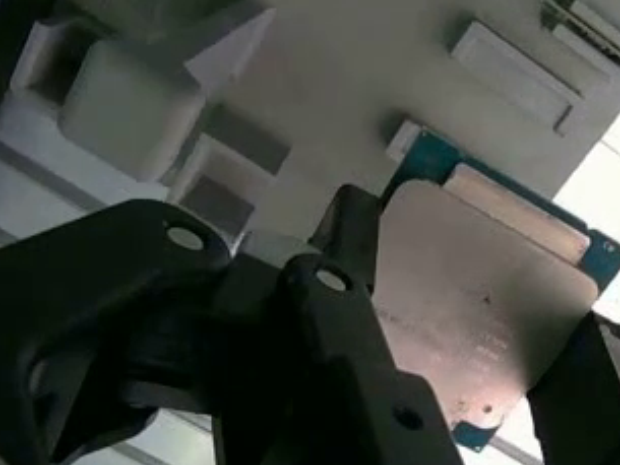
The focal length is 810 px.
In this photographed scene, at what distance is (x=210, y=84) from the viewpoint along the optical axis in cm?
29.0

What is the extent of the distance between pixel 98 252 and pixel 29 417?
0.030 meters

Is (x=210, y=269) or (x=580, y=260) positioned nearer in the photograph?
(x=210, y=269)

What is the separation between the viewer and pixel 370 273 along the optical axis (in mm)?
124

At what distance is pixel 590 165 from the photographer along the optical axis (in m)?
0.347

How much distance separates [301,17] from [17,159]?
0.477 ft

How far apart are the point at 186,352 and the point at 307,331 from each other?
0.018 m

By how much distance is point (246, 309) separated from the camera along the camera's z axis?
107mm

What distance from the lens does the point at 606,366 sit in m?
0.129

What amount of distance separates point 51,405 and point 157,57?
0.148 metres

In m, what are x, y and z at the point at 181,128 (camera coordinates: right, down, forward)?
(-0.032, -0.026, 0.220)

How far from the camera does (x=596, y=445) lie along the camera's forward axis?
0.122 m

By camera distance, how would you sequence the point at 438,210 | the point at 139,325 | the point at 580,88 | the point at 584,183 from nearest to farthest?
the point at 139,325
the point at 438,210
the point at 580,88
the point at 584,183

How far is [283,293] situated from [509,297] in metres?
0.051

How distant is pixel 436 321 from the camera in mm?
144

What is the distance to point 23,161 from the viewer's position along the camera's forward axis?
38.4 centimetres

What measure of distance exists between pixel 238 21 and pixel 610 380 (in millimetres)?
212

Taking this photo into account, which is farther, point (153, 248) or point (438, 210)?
point (438, 210)

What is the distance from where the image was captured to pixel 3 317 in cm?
8.3

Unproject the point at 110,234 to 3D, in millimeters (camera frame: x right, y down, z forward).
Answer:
(-24, 1, 104)

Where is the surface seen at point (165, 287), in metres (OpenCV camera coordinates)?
(-0.017, 0.007, 0.101)

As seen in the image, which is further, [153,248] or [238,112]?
[238,112]

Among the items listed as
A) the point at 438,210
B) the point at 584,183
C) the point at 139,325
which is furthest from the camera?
the point at 584,183
